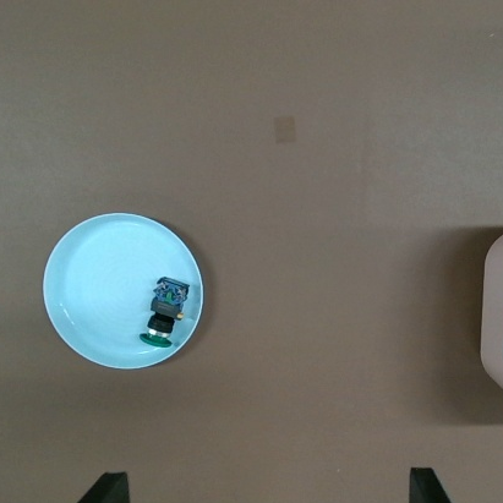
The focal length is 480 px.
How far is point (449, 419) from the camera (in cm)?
61.8
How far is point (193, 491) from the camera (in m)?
0.62
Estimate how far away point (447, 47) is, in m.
0.55
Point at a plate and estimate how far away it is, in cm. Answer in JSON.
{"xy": [107, 266], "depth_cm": 56.5}
